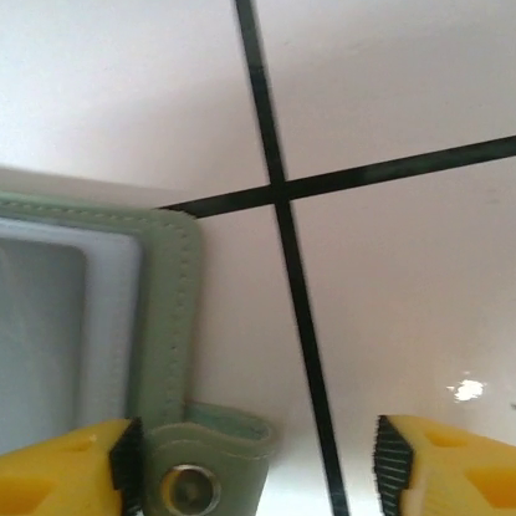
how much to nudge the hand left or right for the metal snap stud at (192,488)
left 0.013 m
